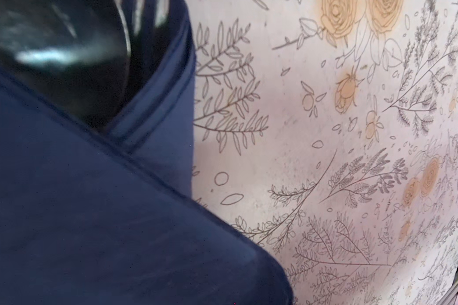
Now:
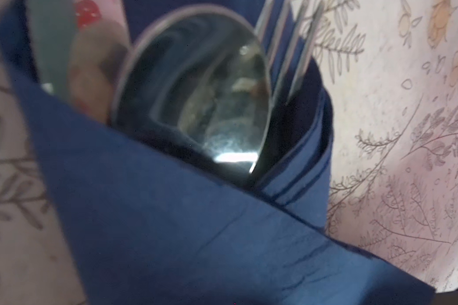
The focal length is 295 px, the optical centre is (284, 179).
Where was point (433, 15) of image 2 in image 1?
[338, 89]
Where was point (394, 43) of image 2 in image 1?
[299, 116]
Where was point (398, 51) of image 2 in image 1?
[304, 121]
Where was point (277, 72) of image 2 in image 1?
moved
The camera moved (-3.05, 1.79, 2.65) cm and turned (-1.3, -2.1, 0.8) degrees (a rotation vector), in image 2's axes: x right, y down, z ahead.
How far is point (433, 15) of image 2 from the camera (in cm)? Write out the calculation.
In image 1: (338, 89)
Lens distortion: small, but non-square pixels can throw off triangulation
Depth ≈ 12.7 cm
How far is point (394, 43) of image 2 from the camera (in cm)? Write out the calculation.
In image 1: (299, 116)
Lens distortion: small, but non-square pixels can throw off triangulation
Depth ≈ 11.4 cm
